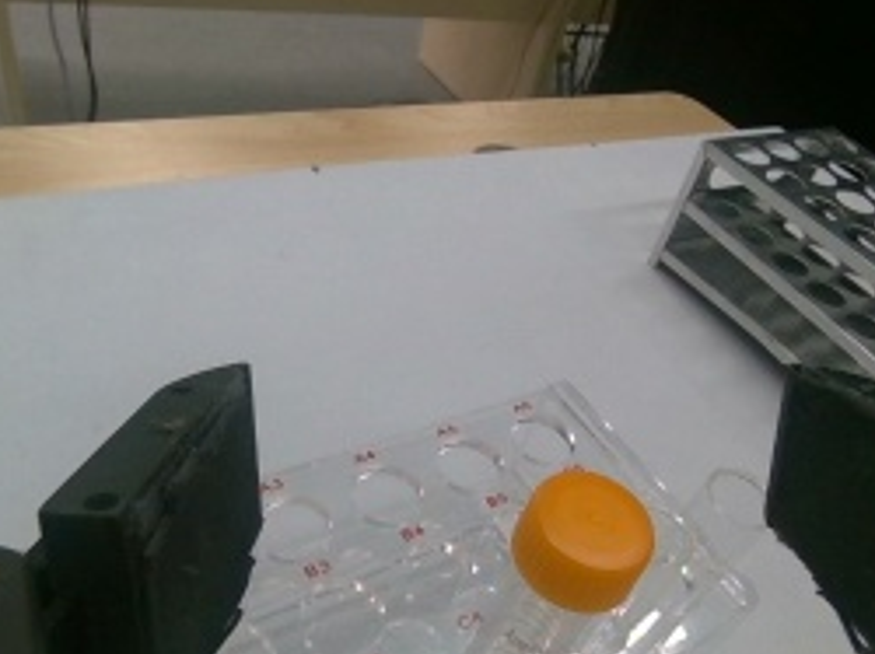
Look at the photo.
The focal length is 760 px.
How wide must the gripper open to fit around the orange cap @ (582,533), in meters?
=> approximately 0.019 m
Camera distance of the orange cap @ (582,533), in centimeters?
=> approximately 11.7 cm
